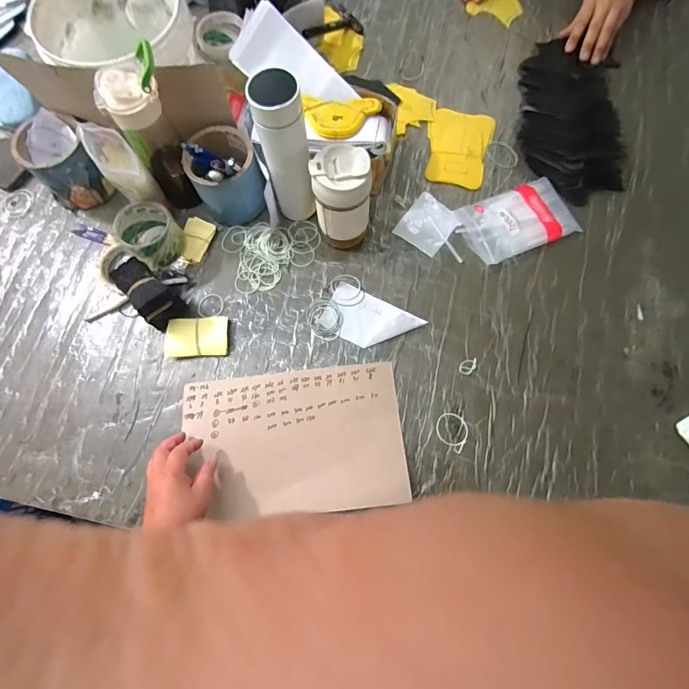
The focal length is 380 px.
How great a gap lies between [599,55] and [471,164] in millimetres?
311

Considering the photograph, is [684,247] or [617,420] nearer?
[617,420]

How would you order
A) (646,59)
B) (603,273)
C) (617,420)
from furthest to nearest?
(646,59), (603,273), (617,420)

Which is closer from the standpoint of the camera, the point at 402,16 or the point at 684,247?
the point at 684,247

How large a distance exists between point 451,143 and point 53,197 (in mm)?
709

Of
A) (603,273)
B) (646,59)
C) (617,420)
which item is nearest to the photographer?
(617,420)

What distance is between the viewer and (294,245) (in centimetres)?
64.0

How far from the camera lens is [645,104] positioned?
26.97 inches

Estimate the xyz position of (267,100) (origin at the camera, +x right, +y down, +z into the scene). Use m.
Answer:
(-0.088, -0.279, 0.435)

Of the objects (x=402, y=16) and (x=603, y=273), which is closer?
(x=603, y=273)

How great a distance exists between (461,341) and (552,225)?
0.246m

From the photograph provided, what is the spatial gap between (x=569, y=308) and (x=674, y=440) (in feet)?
0.750

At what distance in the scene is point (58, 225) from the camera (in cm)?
66.4

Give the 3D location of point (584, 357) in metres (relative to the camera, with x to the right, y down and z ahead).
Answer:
(0.363, 0.019, 0.575)

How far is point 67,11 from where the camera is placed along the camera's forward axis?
564 millimetres

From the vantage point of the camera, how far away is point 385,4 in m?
0.762

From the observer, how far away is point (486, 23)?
745 millimetres

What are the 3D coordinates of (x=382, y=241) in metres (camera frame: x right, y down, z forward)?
(0.064, -0.174, 0.643)

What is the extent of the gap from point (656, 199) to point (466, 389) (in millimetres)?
468

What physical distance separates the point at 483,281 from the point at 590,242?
19.4 cm

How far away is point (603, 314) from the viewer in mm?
593

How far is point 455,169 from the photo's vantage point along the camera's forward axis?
2.184 ft

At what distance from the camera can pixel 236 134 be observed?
58.4 cm
